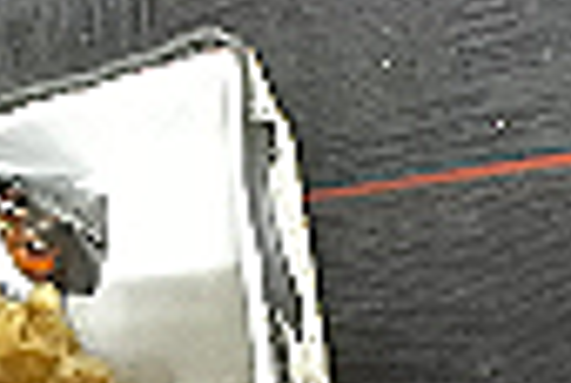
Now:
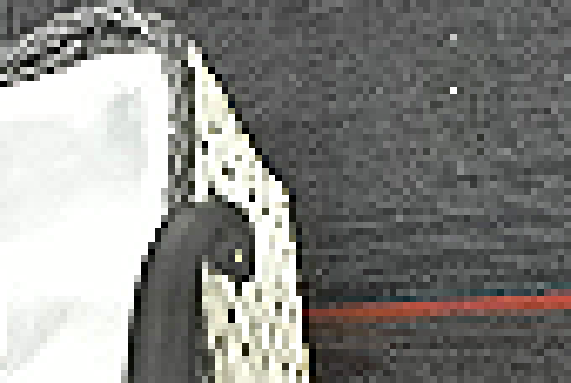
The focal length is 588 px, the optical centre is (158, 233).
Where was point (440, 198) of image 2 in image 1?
[378, 126]
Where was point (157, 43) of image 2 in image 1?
[232, 46]
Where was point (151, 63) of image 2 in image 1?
[229, 56]
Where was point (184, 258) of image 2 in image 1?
[259, 135]
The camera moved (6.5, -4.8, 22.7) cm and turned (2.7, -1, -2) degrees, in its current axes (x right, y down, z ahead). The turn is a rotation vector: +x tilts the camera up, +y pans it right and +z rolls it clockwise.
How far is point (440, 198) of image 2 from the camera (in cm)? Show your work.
Match in image 1: (378, 126)
Lens distortion: small
Without the rotation = (378, 126) rotated by (-2.7, 1, 2) degrees = (391, 162)
Disparity in x = 391 - 440 = -49 px
Pixels from centre = 391 - 158 = 233 px
Depth = (focal length * move right - pixels from centre * move ahead) / disparity = (588 * 6.5 - 233 * 22.7) / (-49) = (3822 - 5289.1) / (-49) = -1467.1 / (-49) = 29.9 cm
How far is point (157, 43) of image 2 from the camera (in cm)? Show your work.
Match in image 1: (232, 46)
Lens distortion: small
Without the rotation = (232, 46) rotated by (-2.7, 1, 2) degrees = (247, 78)
Disparity in x = 247 - 157 = 90 px
Pixels from centre = 247 - 158 = 89 px
Depth = (focal length * move right - pixels from centre * move ahead) / disparity = (588 * 6.5 - 89 * 22.7) / 90 = (3822 - 2020.3) / 90 = 1801.7 / 90 = 20.0 cm
